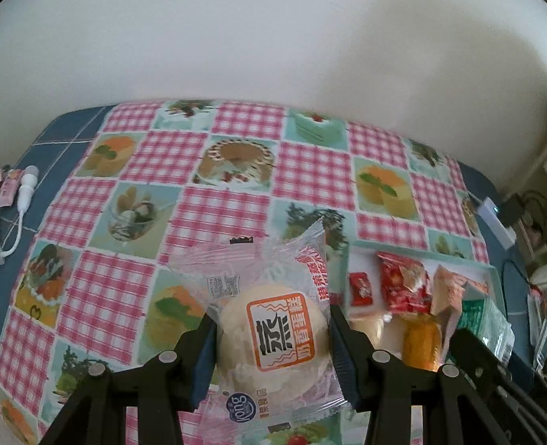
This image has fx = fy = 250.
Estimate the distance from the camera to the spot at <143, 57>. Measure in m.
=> The distance from the camera to the spot at <143, 57> comes out to 0.394 m.
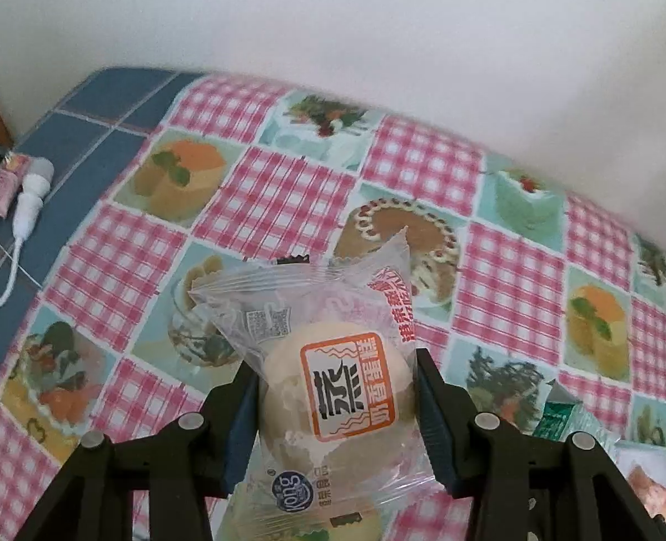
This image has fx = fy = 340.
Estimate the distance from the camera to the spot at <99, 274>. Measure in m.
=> The distance from the camera to the spot at <99, 274> comes out to 0.268 m.
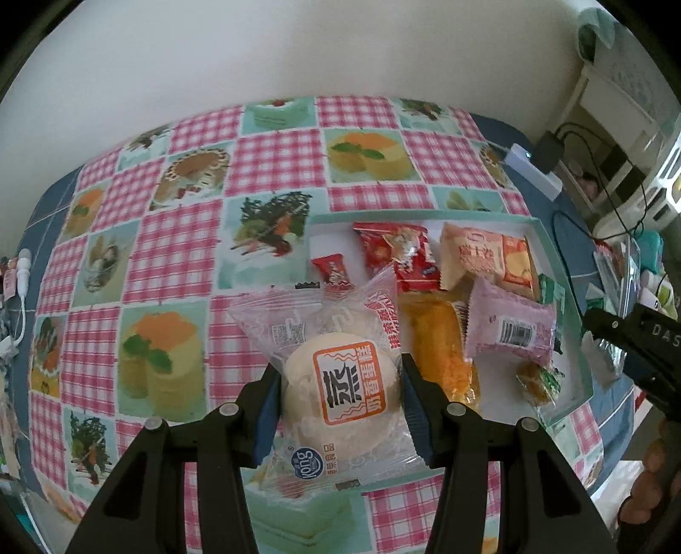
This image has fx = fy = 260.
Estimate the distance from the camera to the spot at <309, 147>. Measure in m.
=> The distance from the camera to the spot at <309, 147> comes out to 0.314 m.
